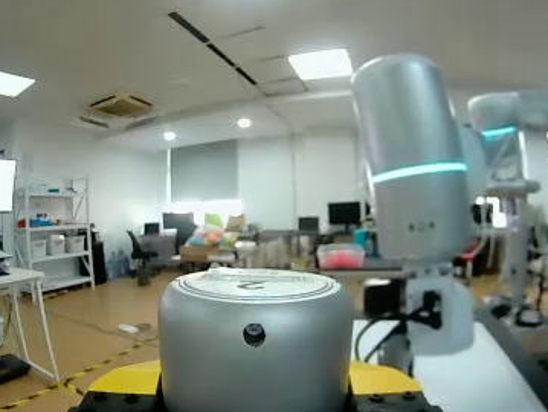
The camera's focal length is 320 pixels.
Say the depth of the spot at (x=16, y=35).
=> The camera depth at the spot at (x=16, y=35) is 1.80 m.
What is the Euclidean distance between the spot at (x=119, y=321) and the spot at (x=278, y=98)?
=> The estimated distance from the spot at (x=278, y=98) to the spot at (x=119, y=321) is 3.30 m.
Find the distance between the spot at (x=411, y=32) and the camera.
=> The camera's distance to the spot at (x=411, y=32) comes out to 2.48 m.
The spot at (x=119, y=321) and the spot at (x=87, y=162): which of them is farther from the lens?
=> In terms of distance to the camera, between the spot at (x=119, y=321) and the spot at (x=87, y=162) the larger belongs to the spot at (x=87, y=162).
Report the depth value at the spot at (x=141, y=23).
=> The camera's distance to the spot at (x=141, y=23) comes out to 2.20 m.
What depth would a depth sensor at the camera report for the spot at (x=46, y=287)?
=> As far as I can tell, the spot at (x=46, y=287) is 3.52 m from the camera.
